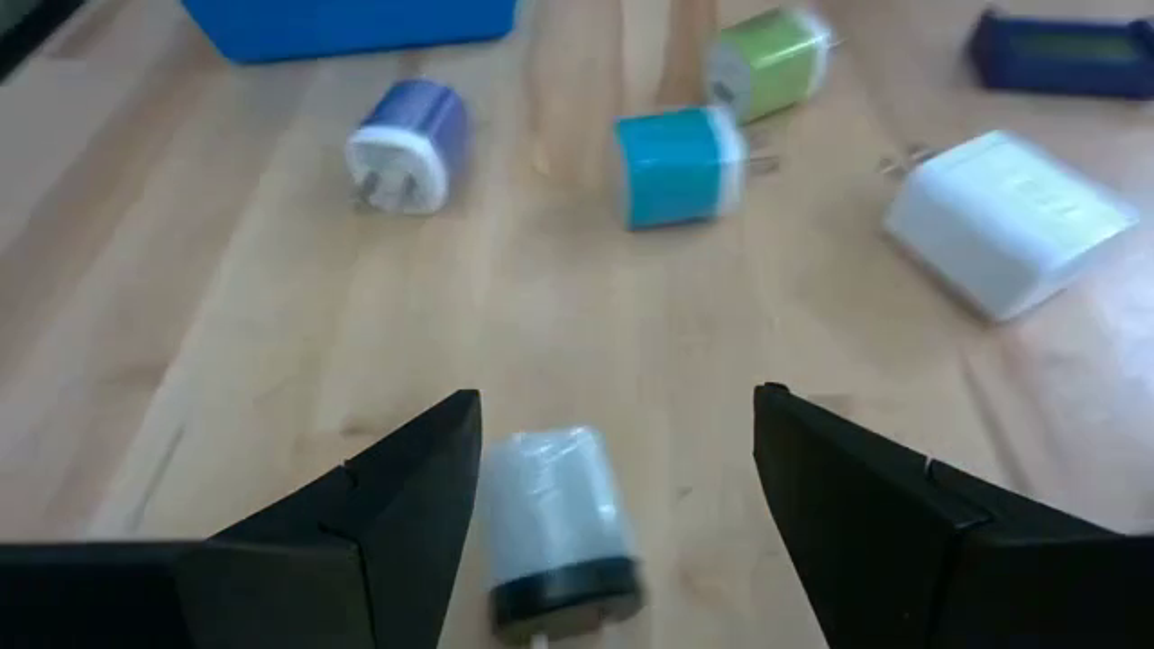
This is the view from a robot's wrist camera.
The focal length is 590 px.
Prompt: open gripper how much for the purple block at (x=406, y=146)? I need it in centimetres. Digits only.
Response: 3.8

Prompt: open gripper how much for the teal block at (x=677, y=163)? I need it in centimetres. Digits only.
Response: 3.7

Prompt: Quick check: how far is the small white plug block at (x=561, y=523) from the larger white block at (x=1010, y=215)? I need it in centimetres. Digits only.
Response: 14.1

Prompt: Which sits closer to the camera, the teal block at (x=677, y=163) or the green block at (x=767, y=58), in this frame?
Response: teal block

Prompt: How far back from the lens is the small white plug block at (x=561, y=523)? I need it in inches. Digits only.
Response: 4.4

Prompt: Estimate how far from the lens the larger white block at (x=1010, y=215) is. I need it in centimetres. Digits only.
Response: 15.3

